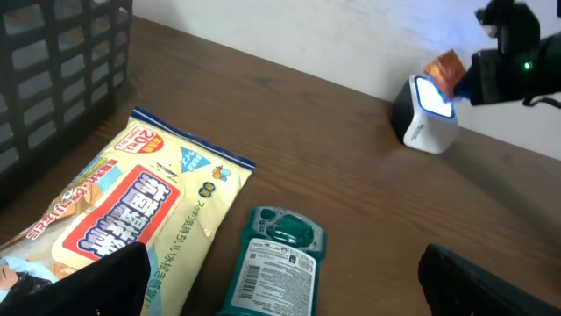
Input: Looking at this wrist-camera photo, should the end effector go up or down to be pointed right at the teal mouthwash bottle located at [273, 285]?
Output: down
Input: Relative to the hand, does the snack packet located at [151, 194] fall on the left or right?
Output: left
Input: If the end effector travels 8.1 cm straight along where it's pointed, does it stop short of the snack packet located at [151, 194]? Yes or no?
Output: Yes
Input: From the jaws, how far left or right is the teal mouthwash bottle (cm)?
Output: left: 0.6
